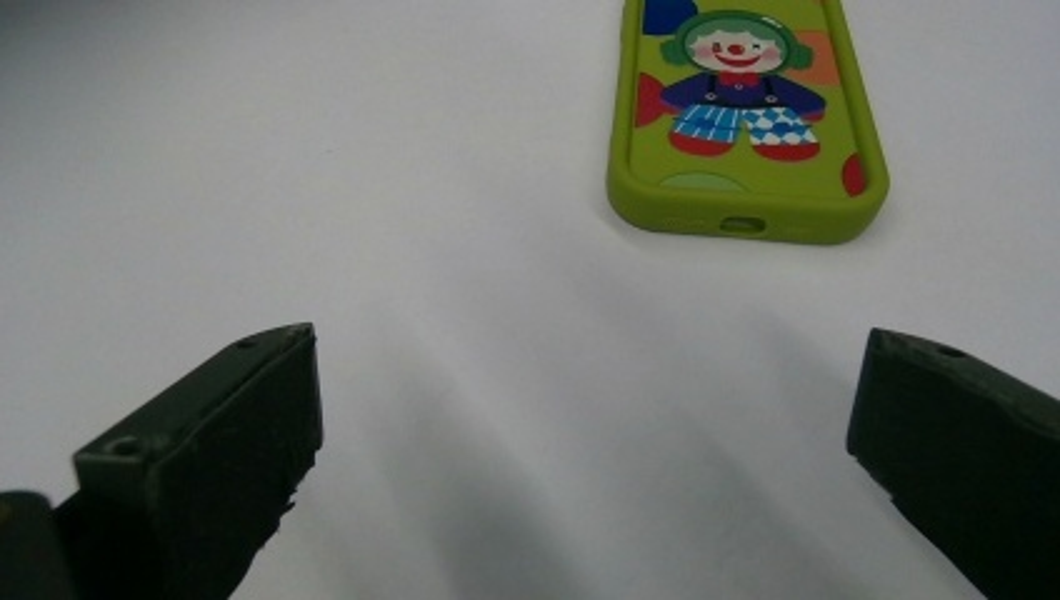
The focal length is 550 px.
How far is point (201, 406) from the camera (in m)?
0.062
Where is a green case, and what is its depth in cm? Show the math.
Location: (748, 156)
Endpoints: (613, 122), (871, 122)
Size in the image = 871 - 613 = 258 px
True size ≈ 7.4 cm
Depth = focal length · true size / size in the image = 550 · 7.4 / 258 = 15.8 cm
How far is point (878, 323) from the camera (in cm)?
13.4
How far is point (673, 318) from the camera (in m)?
0.140
